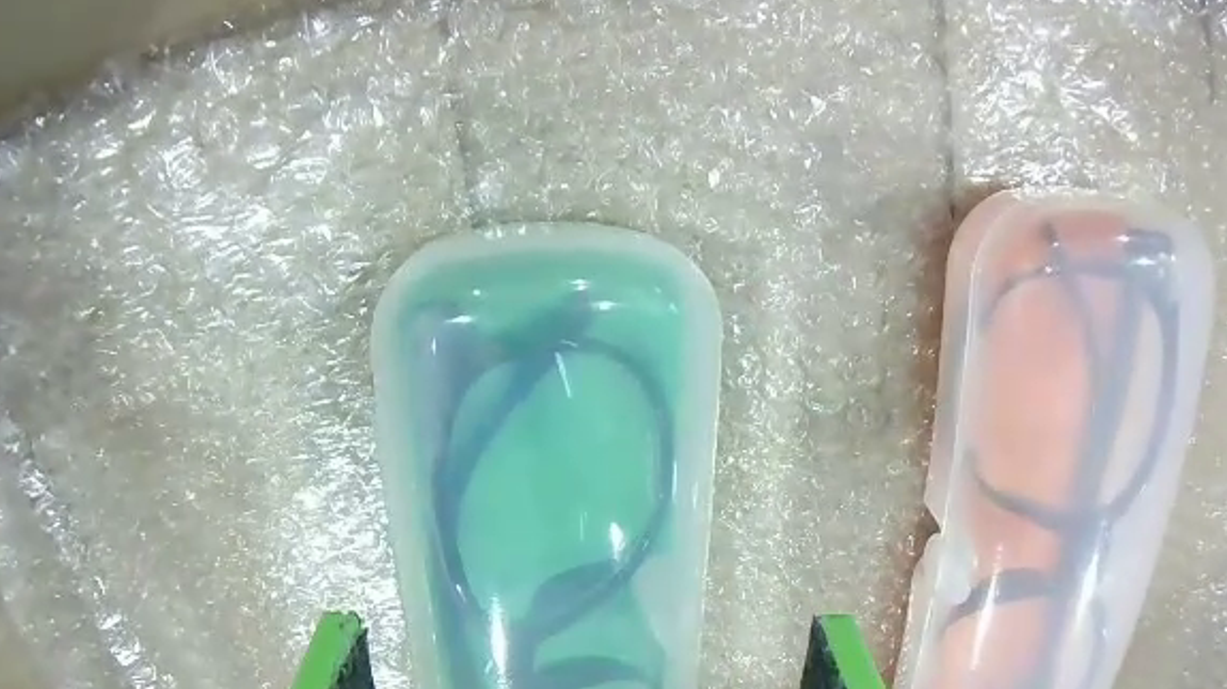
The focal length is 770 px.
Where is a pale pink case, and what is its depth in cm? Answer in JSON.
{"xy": [1059, 493], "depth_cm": 15.0}
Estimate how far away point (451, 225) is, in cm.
14.2
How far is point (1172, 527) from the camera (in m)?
0.182
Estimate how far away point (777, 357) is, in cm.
15.7
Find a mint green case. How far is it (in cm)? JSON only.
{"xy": [549, 562], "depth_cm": 15.2}
